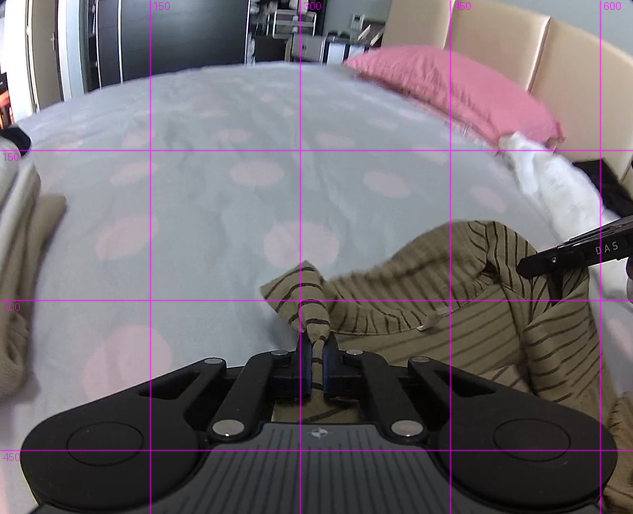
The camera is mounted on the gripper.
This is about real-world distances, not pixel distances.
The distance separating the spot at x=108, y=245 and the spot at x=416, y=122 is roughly 0.698 m.
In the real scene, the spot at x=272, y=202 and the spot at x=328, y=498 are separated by 0.324 m, point to point.
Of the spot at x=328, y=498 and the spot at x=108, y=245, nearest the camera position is the spot at x=328, y=498.
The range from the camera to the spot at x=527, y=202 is 0.455 m.
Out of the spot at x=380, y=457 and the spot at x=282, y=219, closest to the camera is the spot at x=380, y=457.
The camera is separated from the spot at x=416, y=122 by 0.676 m.
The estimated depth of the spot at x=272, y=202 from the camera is 0.343 m.
